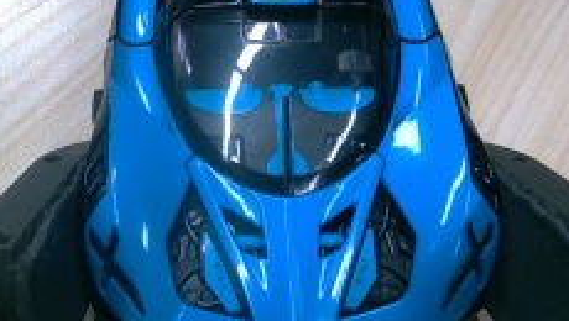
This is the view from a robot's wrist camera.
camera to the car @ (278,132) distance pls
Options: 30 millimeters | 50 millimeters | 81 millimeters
81 millimeters

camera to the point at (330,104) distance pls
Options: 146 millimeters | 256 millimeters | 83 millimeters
83 millimeters

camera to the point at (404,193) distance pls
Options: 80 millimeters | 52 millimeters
80 millimeters

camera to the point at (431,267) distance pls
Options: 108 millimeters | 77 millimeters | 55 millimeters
77 millimeters

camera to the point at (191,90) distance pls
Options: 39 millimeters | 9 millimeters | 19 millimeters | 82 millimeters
82 millimeters

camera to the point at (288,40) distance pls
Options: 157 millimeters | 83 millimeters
83 millimeters

